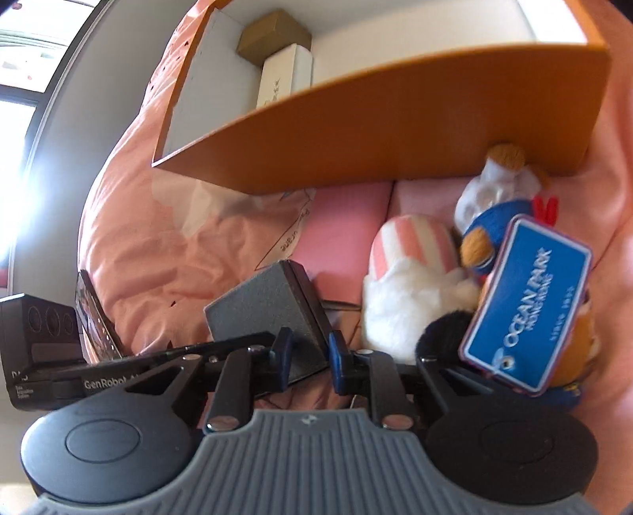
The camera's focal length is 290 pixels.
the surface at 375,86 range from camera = 4 in.
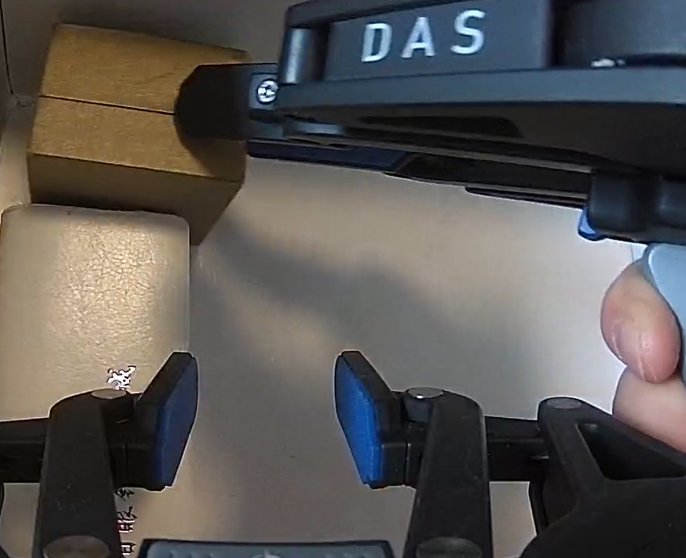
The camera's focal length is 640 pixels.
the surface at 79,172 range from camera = 6 in.
